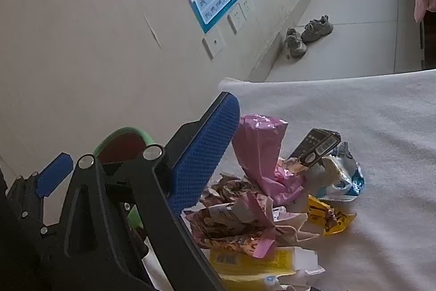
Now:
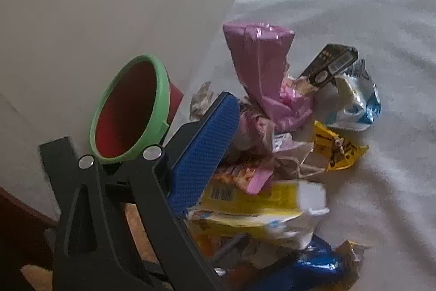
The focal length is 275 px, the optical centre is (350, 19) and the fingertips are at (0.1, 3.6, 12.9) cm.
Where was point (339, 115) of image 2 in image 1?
[329, 189]
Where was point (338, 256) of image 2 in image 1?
out of view
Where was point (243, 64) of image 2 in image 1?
[244, 150]
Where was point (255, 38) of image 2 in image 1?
[254, 128]
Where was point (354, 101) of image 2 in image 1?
[341, 177]
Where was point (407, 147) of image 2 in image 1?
[390, 212]
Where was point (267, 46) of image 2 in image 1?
[265, 135]
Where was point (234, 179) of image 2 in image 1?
[240, 246]
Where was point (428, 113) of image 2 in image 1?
[406, 183]
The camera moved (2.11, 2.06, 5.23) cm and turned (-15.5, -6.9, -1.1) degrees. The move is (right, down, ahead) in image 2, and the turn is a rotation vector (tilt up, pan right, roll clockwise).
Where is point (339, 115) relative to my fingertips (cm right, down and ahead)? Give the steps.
Same point in image 1: (329, 189)
Lens distortion: too large to triangulate
Depth: about 28.5 cm
Right of the camera: about -1.1 cm
Down from the camera: about 10.3 cm
Offset = (right, down, depth) - fingertips = (-1.1, 10.3, 28.5) - (0.1, 3.6, 12.9) = (-1.2, 6.7, 15.6) cm
Between the fingers? no
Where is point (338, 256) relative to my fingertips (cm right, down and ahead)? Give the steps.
Same point in image 1: out of view, so can't triangulate
Depth: about 17.4 cm
Right of the camera: about -1.0 cm
Down from the camera: about 20.7 cm
Offset = (right, down, depth) - fingertips = (-1.0, 20.7, 17.4) - (0.1, 3.6, 12.9) = (-1.1, 17.1, 4.5) cm
Between the fingers? no
